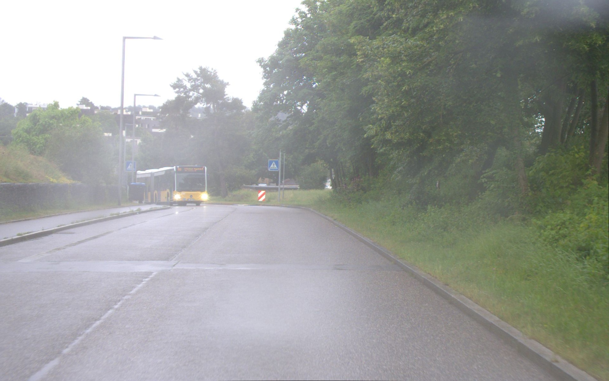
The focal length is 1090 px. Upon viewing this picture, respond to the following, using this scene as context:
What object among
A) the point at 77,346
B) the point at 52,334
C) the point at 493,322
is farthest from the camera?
the point at 493,322

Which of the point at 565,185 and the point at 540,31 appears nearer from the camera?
the point at 540,31

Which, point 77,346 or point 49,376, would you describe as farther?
point 77,346

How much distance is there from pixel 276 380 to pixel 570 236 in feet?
30.2

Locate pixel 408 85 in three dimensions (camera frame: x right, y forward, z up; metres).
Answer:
(1.96, 20.14, 1.86)

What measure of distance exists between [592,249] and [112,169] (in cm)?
3924

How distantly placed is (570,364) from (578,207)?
11.1 metres

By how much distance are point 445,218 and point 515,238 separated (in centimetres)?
807

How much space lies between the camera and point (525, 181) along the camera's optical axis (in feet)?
67.0

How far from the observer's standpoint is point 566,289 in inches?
459

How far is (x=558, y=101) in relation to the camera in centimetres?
2896

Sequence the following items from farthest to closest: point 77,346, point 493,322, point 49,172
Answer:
1. point 49,172
2. point 493,322
3. point 77,346

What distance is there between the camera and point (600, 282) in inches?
453

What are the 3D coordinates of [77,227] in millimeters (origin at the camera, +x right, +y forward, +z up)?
(-5742, 27774, -1033)

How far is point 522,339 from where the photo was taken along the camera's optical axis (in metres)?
9.33

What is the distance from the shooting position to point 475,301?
11.5 m

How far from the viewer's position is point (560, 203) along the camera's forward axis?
66.3 feet

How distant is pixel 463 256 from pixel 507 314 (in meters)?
5.66

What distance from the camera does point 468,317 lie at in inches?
428

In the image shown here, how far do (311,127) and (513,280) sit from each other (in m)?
52.3

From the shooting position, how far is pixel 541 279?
497 inches

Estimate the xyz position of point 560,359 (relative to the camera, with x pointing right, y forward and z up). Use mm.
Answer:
(1895, 7981, -1263)

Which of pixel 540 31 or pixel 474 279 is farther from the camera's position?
pixel 540 31
